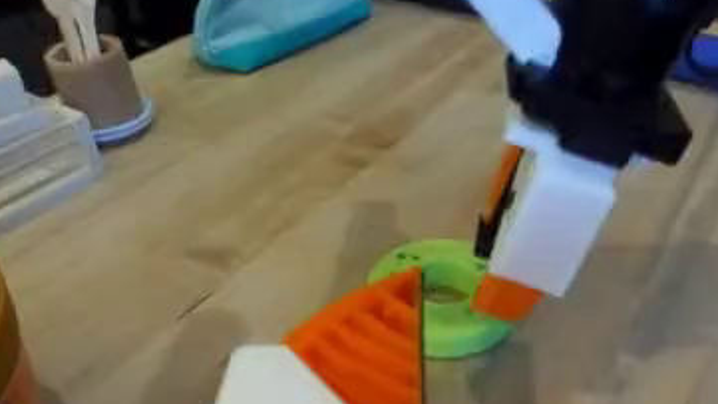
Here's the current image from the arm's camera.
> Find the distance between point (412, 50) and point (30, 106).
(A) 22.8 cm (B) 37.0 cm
B
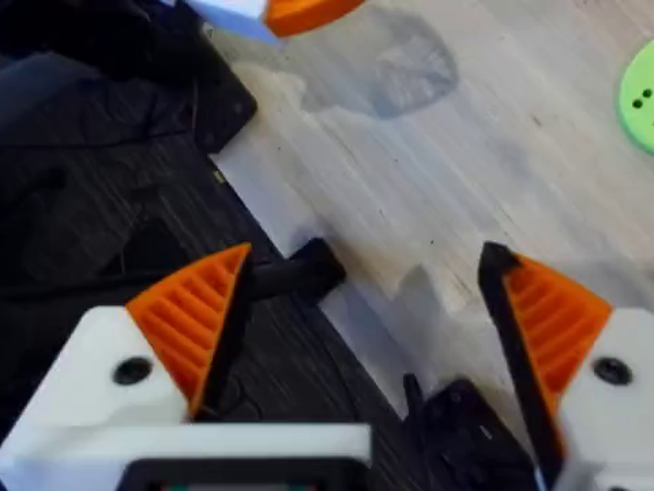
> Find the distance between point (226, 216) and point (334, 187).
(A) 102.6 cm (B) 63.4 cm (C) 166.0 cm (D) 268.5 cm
A
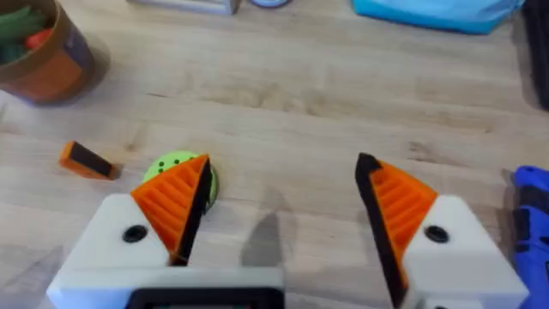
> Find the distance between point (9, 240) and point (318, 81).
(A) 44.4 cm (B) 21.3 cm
A
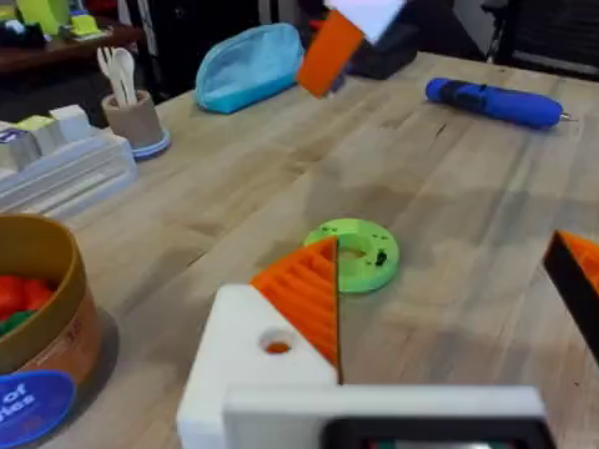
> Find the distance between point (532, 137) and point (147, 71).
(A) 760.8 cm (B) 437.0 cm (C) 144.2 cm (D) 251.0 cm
D
